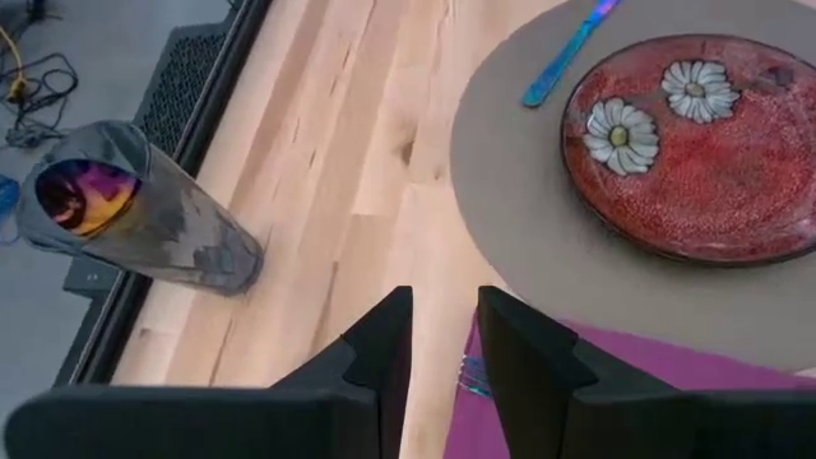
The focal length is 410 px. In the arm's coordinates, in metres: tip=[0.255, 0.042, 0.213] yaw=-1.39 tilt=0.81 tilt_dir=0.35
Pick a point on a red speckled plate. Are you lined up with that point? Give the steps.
Red speckled plate: at (690, 133)
Spot straight below the gripper: (477, 385)
Offset right in the image ≈ 0.186 m
Offset up in the image ≈ 0.190 m
Image right, in the arm's axes = (cos(yaw), sin(yaw)) = (cos(-1.39), sin(-1.39)) = (0.180, -0.984)
Image up, in the arm's axes = (-sin(yaw), cos(yaw)) = (0.984, 0.180)
Move = offset right × image right + offset up × image up = 0.186 × (0.180, -0.984) + 0.190 × (0.984, 0.180) = (0.220, -0.149) m
New position = tip + move = (0.255, 0.042) + (0.220, -0.149) = (0.475, -0.107) m
Length of the move = √(0.220² + (-0.149)²) = 0.266 m
Lined up (within 0.02 m)? 0.266 ≥ 0.02, so no
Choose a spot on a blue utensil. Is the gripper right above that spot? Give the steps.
Blue utensil: at (542, 87)
Spot straight below the gripper: (477, 385)
Offset right in the image ≈ 0.079 m
Offset up in the image ≈ 0.266 m
Image right, in the arm's axes = (cos(yaw), sin(yaw)) = (cos(-1.39), sin(-1.39)) = (0.180, -0.984)
Image up, in the arm's axes = (-sin(yaw), cos(yaw)) = (0.984, 0.180)
Move = offset right × image right + offset up × image up = 0.079 × (0.180, -0.984) + 0.266 × (0.984, 0.180) = (0.276, -0.030) m
New position = tip + move = (0.255, 0.042) + (0.276, -0.030) = (0.531, 0.012) m
Length of the move = √(0.276² + (-0.030)²) = 0.278 m
Lined up (within 0.02 m)? 0.278 ≥ 0.02, so no
